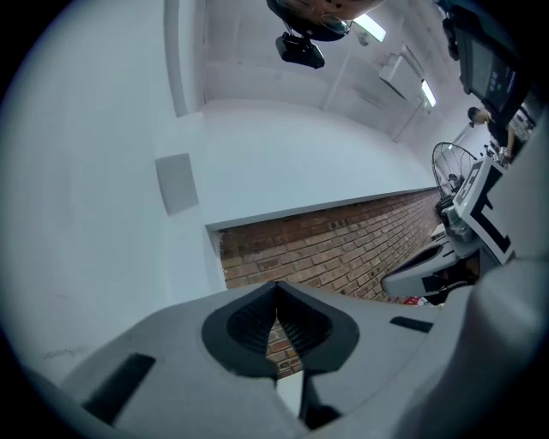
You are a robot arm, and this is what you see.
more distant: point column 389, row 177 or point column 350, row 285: point column 389, row 177
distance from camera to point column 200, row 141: 615 mm
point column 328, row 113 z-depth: 1628 mm
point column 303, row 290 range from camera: 89 mm
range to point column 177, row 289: 348 mm
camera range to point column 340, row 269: 712 mm
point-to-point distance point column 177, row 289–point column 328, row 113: 2596 mm
